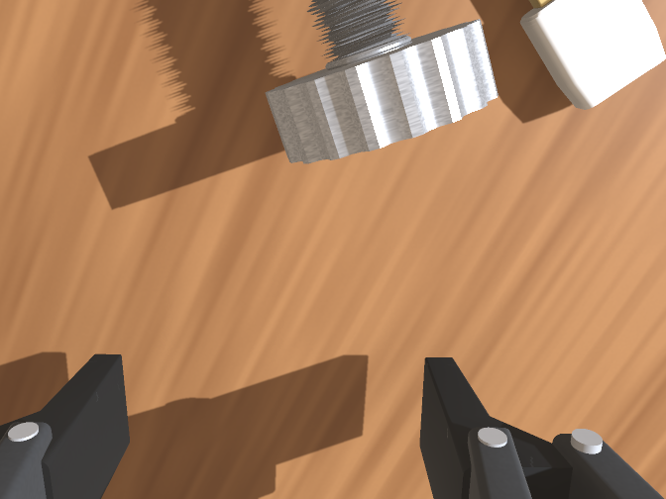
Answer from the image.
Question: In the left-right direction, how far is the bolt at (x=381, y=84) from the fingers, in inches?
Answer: 0.7 to the right

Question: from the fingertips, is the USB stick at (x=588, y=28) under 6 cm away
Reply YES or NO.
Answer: NO

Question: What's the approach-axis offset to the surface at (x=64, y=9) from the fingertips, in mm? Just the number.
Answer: 12

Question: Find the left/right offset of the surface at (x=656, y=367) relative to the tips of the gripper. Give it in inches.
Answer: 3.6 to the right

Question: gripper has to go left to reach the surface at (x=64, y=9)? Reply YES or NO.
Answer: YES

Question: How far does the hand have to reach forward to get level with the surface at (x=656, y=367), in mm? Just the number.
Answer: 12

